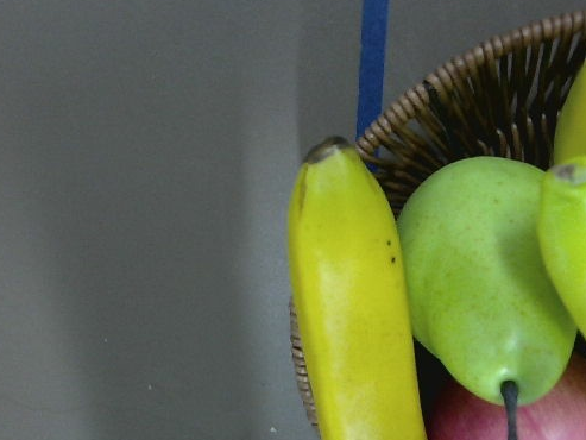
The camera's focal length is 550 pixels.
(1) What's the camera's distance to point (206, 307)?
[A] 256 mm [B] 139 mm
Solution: [A]
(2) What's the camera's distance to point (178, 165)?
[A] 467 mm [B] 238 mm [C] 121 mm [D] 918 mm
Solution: [B]
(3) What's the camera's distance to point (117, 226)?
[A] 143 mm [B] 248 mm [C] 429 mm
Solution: [B]
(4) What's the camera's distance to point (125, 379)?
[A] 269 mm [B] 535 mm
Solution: [A]
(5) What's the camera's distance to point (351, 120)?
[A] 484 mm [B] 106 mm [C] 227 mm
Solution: [C]
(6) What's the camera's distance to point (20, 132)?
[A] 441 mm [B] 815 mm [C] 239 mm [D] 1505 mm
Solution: [C]
